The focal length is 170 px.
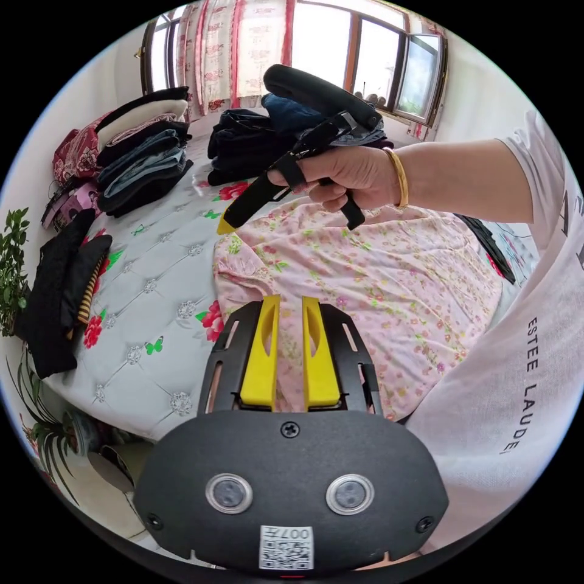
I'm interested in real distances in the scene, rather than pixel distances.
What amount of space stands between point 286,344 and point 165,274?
25.8cm

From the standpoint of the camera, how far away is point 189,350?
199 mm

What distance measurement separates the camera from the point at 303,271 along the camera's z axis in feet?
0.856

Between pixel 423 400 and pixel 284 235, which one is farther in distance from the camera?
pixel 284 235

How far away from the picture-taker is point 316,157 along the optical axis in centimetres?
11.8

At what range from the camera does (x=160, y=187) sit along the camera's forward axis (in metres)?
0.401

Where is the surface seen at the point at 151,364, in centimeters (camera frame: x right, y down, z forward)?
(-20.3, 9.4, 18.0)

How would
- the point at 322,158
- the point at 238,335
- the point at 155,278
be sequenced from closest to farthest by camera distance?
the point at 238,335
the point at 322,158
the point at 155,278

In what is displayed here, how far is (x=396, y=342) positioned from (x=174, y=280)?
1.219ft

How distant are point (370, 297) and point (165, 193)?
2.307 ft

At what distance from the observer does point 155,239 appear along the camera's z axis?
0.314m

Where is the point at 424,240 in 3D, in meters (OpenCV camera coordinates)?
(0.323, -0.142, 0.338)

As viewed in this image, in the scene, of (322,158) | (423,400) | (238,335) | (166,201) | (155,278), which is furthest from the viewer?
(166,201)

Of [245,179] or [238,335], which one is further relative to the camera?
[245,179]

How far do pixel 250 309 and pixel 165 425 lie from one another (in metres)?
0.211

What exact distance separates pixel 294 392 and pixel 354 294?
159 millimetres

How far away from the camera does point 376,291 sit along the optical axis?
0.254 metres

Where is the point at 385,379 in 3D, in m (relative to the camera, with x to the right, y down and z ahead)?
(0.118, 0.107, 0.190)

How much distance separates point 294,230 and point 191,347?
0.259 m

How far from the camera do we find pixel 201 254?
28.9 centimetres

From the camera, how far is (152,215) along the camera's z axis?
0.369 metres

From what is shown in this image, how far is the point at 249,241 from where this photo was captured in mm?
296

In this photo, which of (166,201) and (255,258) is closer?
(255,258)
